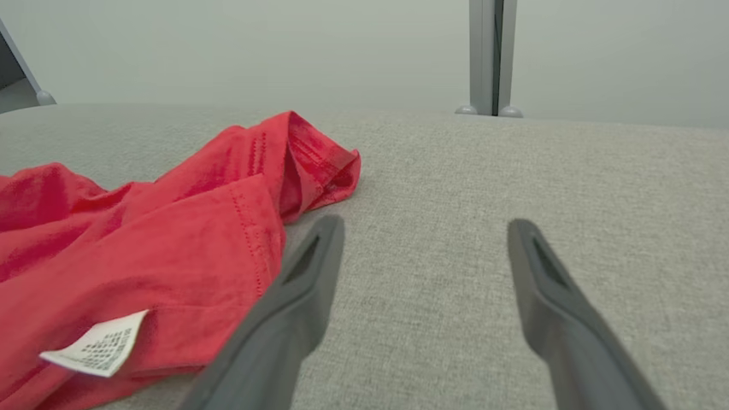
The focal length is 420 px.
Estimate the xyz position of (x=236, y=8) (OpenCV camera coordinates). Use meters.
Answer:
(-0.203, -0.316, 0.702)

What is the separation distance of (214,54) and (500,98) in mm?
502

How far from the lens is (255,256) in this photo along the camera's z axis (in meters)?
0.197

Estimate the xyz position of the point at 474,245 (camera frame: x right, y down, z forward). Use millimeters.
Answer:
(58, 21, 217)

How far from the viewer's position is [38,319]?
178mm

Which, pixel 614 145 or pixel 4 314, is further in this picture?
pixel 614 145

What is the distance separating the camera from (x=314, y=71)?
0.716 metres

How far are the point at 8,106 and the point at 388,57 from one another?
1702mm

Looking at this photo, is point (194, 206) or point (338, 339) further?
point (194, 206)

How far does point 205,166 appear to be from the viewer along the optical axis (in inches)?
9.00

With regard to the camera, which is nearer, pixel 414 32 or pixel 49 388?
pixel 49 388

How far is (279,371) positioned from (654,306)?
174 mm

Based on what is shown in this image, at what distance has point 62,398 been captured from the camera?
18.2 centimetres

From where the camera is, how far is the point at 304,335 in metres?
0.083

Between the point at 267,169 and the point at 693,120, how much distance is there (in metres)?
0.599

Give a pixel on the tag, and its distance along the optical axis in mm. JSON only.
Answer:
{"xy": [95, 348], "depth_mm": 164}

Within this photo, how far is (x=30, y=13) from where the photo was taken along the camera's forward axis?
2.897ft

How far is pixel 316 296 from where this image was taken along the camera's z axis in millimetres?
85
